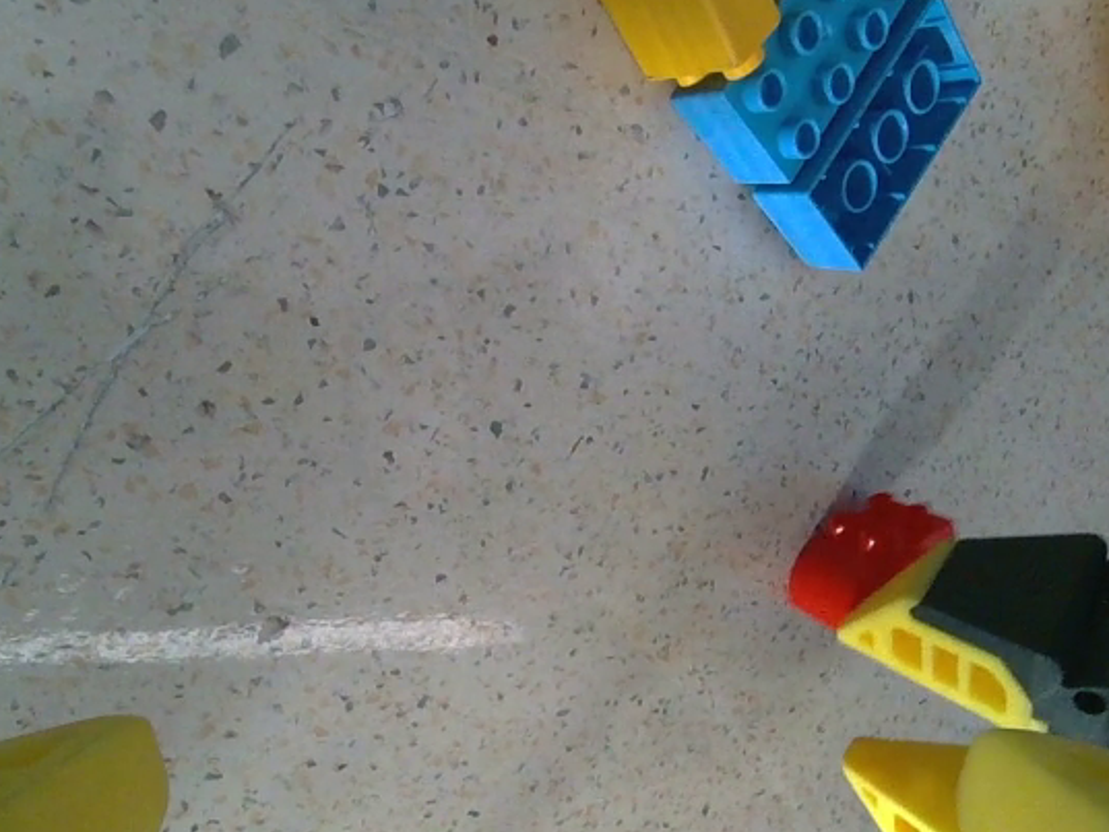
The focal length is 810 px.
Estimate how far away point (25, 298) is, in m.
0.141
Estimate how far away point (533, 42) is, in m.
0.174
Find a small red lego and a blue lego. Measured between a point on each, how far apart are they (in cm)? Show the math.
Small red lego: at (868, 556), depth ≈ 25.7 cm
Blue lego: at (847, 102), depth ≈ 20.0 cm
Gap across the image ≈ 12.3 cm
Depth gap = 25.7 - 20.0 = 5.7 cm
Total distance = √(gap across the image² + depth gap²) = √(12.3² + 5.7²) = 13.6 cm
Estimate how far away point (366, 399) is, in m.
0.179
